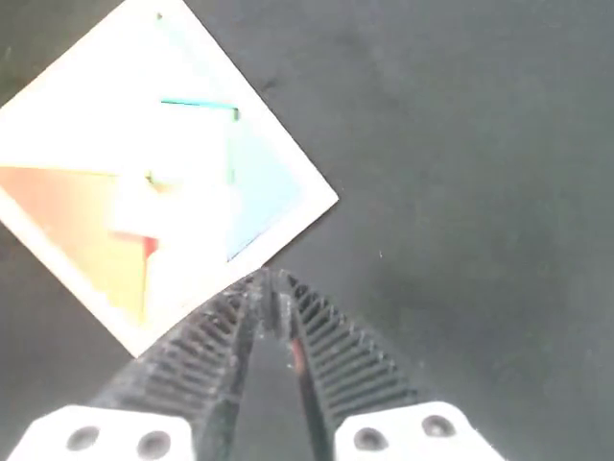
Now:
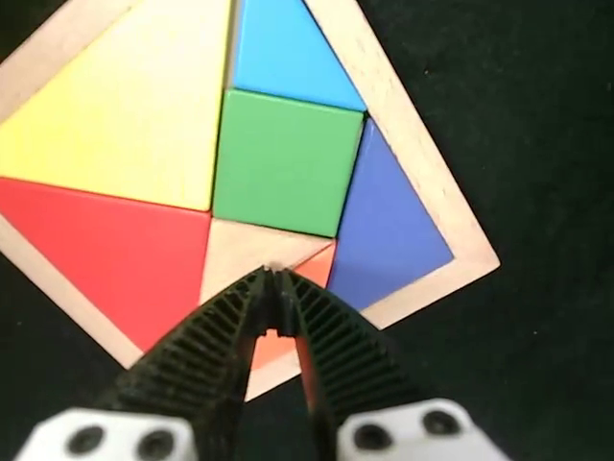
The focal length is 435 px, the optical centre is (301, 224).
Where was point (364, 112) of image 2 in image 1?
[235, 109]
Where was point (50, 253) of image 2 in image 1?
[42, 224]
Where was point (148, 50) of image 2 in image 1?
[107, 87]
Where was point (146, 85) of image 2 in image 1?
[106, 107]
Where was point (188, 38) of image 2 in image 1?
[131, 79]
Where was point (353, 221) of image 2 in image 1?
[241, 176]
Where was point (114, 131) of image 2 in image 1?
[87, 136]
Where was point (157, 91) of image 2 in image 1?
[114, 110]
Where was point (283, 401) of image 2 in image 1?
hidden
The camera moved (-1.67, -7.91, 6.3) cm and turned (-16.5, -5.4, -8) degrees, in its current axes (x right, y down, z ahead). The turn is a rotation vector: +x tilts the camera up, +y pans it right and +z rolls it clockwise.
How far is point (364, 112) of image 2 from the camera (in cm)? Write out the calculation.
In image 1: (235, 109)
Lens distortion: small
Without the rotation = (235, 109) rotated by (16.5, 5.4, 8) degrees = (299, -45)
Parallax in y = -45 - 112 = -157 px
Pixels from centre = -45 - 224 = -269 px
Depth = (focal length * move down - pixels from centre * move ahead) / parallax = (435 * (-7.91) - (-269) * 6.3) / (-157) = (-3440.85 - (-1694.7)) / (-157) = -1746.15 / (-157) = 11.1 cm
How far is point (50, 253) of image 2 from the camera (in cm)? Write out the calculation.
In image 1: (42, 224)
Lens distortion: small
Without the rotation = (42, 224) rotated by (16.5, 5.4, 8) degrees = (94, 65)
Parallax in y = 65 - 253 = -188 px
Pixels from centre = 65 - 224 = -159 px
Depth = (focal length * move down - pixels from centre * move ahead) / parallax = (435 * (-7.91) - (-159) * 6.3) / (-188) = (-3440.85 - (-1001.7)) / (-188) = -2439.15 / (-188) = 13.0 cm
